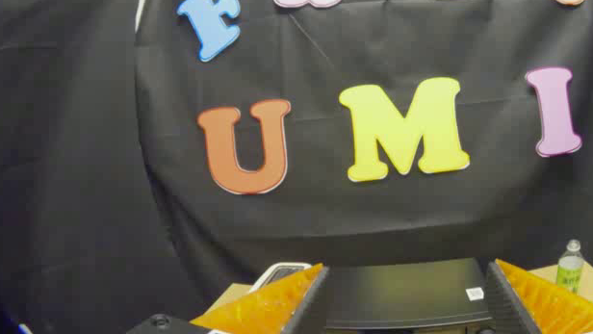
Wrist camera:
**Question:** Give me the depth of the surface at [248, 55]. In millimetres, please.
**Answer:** 970 mm

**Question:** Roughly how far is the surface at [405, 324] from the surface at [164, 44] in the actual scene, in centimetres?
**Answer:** 124.6 cm

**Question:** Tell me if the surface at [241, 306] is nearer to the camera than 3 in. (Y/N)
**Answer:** N

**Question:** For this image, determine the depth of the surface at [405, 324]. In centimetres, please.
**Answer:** 41.3 cm

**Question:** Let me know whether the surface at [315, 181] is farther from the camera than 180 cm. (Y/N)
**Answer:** N

